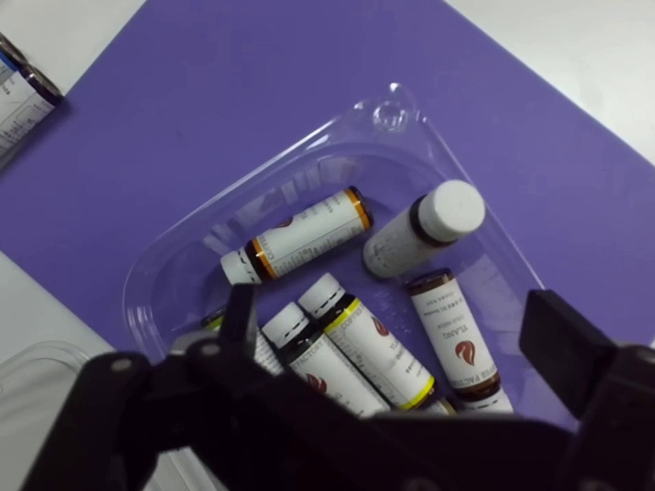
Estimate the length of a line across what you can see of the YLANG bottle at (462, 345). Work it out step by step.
True size ≈ 2.4 cm
Edge pixels: (437, 357), (482, 336)
Size in pixels = √((482 - 437)² + (357 - 336)²) = 50 px
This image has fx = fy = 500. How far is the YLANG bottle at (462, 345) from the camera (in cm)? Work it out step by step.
Distance from the camera = focal length × true size / size in pixels = 500 × 2.4 / 50 = 24.0 cm
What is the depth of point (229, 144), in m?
0.273
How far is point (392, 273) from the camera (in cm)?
24.9
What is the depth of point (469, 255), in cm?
26.4
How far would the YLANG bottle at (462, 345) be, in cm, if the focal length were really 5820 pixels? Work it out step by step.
Distance from the camera = focal length × true size / size in pixels = 5820 × 2.4 / 50 = 279.4 cm
